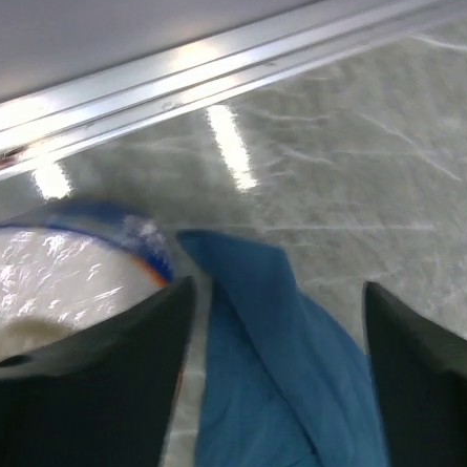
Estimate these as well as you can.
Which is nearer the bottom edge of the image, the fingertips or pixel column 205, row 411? Pixel column 205, row 411
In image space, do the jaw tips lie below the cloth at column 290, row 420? No
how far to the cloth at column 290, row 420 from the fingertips Approx. 181 mm
